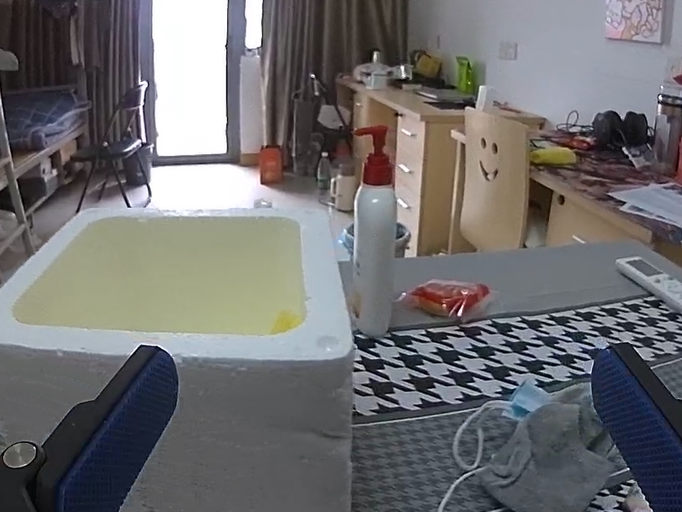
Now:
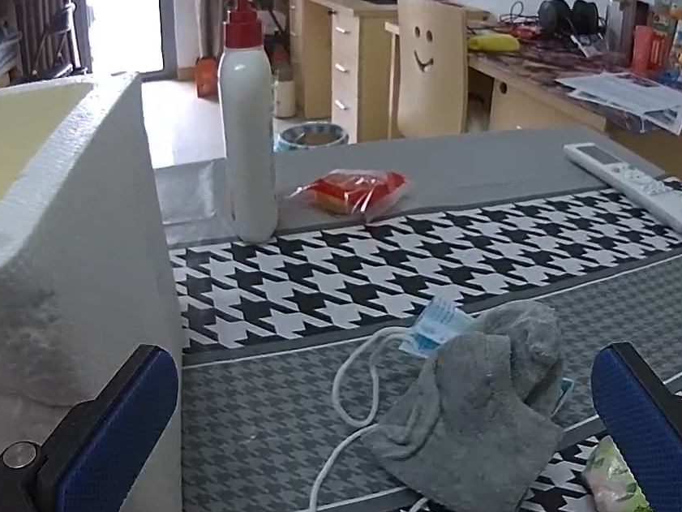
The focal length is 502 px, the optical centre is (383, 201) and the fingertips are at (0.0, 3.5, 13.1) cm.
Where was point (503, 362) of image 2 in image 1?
[574, 421]
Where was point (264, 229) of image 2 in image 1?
[382, 326]
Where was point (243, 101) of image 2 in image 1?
[378, 227]
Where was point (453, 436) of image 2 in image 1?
[540, 471]
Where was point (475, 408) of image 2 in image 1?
[555, 452]
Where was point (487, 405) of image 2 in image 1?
[563, 450]
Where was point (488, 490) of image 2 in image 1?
[563, 506]
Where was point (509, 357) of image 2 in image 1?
[578, 418]
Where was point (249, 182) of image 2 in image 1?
[376, 290]
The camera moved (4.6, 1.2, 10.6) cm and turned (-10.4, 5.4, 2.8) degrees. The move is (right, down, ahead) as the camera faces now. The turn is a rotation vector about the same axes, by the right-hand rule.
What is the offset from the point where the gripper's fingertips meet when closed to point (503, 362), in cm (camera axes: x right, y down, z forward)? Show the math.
In image 1: (574, 421)
Lens distortion: too large to triangulate
Depth by eye: about 18.5 cm
Right of the camera: about 4.7 cm
Down from the camera: about 6.3 cm
Offset = (right, down, depth) - fingertips = (4.7, 6.3, 18.5) - (0.0, 3.5, 13.1) = (4.7, 2.8, 5.4) cm
Would the fingertips close on that exact spot? no
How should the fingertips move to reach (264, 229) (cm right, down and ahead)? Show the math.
In image 1: (382, 326)
Lens distortion: small
Without the rotation = (382, 326) rotated by (10.4, -5.4, -2.8) degrees = (339, 234)
Shift in x = 339 - 264 = 75 px
Pixels from centre = 339 - 383 = -44 px
Depth = (focal length * move right - pixels from centre * move ahead) / shift = (502 * 4.6 - (-44) * 10.6) / 75 = (2309.2 - (-466.4)) / 75 = 2775.6 / 75 = 37.0 cm
Right of the camera = (x - centre x) * depth / focal length = (264 - 383) * 37.0 / 502 = -8.8 cm
Down from the camera = (y - centre y) * depth / focal length = (229 - 201) * 37.0 / 502 = 2.1 cm
Offset = (right, down, depth) - fingertips = (-8.8, 2.1, 37.0) - (0.0, 3.5, 13.1) = (-8.8, -1.4, 23.9) cm
Would the fingertips close on that exact spot? no
